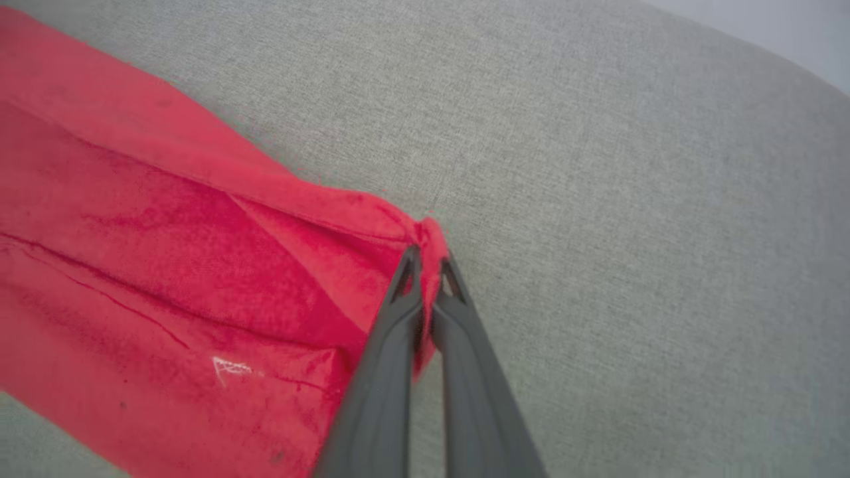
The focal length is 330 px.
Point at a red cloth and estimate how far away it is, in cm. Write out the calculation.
Pixel: (199, 267)
Edge pixels: (71, 434), (230, 129)
Span in pixels = √((230 − 71)² + (434 − 129)²) = 344 px
Real span ≈ 16.6 cm
Distance = focal length × real span ÷ span in pixels = 330 × 16.6 ÷ 344 = 15.9 cm
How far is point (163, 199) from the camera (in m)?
0.170
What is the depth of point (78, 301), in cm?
15.1
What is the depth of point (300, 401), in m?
0.141
